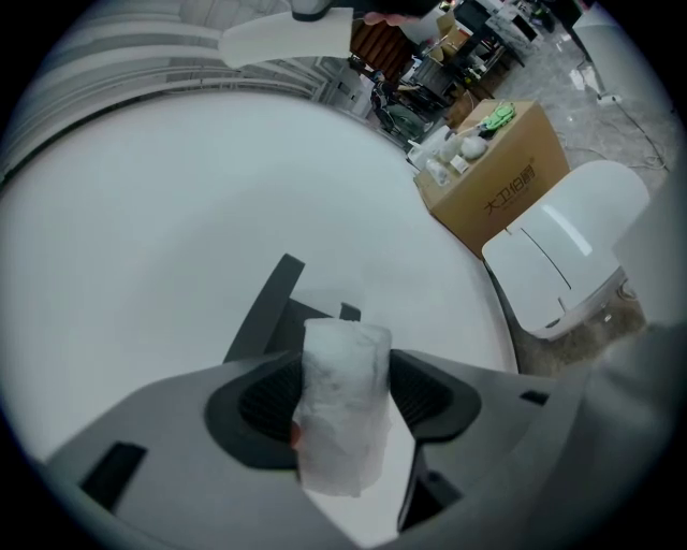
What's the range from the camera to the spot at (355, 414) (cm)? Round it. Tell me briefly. Maybe 7 cm.
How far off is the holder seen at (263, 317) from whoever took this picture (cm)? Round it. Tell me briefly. Around 9 cm.
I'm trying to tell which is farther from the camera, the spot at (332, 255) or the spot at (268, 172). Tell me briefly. The more distant is the spot at (268, 172).
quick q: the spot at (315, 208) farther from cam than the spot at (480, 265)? no
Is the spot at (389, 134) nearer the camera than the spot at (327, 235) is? no
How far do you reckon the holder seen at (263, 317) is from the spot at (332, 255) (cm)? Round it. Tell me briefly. They're about 20 cm apart.
